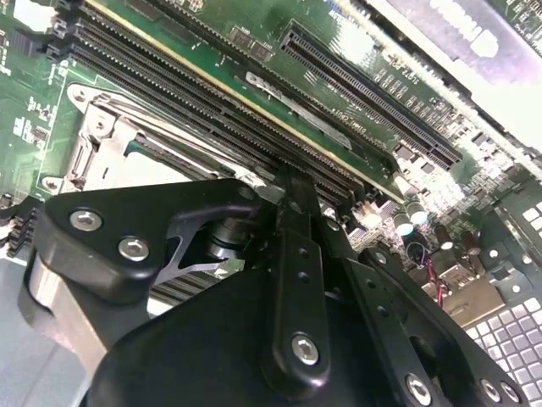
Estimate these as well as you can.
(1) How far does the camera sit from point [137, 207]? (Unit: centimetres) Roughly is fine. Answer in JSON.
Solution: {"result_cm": 8}
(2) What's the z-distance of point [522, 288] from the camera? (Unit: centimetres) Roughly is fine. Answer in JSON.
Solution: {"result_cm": 16}
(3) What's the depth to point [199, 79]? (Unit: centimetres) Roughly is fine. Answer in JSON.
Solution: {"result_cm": 13}
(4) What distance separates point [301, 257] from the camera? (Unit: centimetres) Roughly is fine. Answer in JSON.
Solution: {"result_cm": 9}
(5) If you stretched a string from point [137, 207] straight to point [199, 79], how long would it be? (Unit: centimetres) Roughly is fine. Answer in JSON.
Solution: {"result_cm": 7}
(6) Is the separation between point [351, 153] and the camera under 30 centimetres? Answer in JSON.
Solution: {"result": true}
